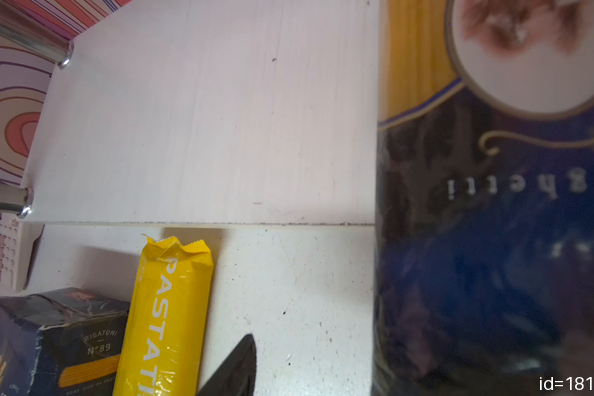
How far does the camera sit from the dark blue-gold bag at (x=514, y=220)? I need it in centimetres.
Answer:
5.4
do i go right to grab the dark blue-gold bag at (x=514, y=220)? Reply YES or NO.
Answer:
YES
